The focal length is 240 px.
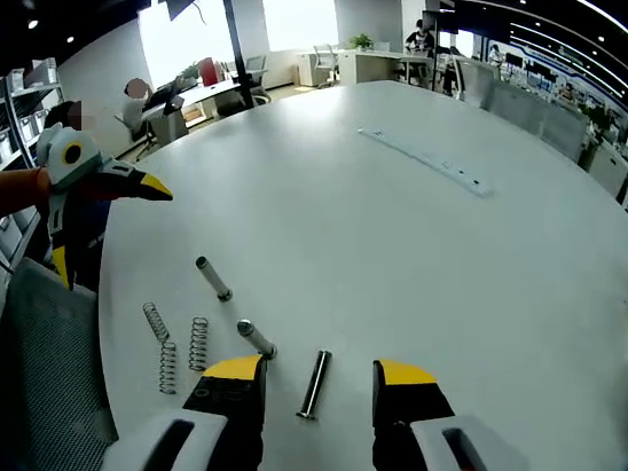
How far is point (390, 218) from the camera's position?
293mm

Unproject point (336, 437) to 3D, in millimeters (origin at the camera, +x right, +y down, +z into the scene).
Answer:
(17, 152, 137)

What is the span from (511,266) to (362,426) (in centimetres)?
24.3

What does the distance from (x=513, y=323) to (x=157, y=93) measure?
300.9 centimetres

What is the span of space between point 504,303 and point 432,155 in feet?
1.00

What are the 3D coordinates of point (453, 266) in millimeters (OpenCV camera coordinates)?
(152, 32, 233)

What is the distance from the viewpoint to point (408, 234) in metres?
0.27

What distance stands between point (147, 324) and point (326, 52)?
4607mm

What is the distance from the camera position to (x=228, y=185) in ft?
1.27

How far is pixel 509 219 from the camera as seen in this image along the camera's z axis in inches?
10.72

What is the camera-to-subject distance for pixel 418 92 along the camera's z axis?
77.9cm

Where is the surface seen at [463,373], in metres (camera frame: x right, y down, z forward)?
(0.129, 0.117, 0.155)

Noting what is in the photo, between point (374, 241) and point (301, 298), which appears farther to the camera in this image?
point (374, 241)

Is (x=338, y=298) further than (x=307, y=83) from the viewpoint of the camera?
No

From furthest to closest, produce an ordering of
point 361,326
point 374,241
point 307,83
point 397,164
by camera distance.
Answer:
point 307,83, point 397,164, point 374,241, point 361,326

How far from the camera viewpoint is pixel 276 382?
0.568 ft

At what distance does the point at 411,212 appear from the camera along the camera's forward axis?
0.975 feet

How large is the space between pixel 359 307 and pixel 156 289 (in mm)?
240

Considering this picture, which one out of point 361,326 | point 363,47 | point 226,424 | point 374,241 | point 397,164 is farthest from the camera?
point 363,47

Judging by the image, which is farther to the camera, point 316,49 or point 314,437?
point 316,49

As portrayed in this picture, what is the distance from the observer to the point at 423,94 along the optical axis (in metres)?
0.75

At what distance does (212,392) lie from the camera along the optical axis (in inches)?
2.83

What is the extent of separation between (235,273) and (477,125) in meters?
0.71
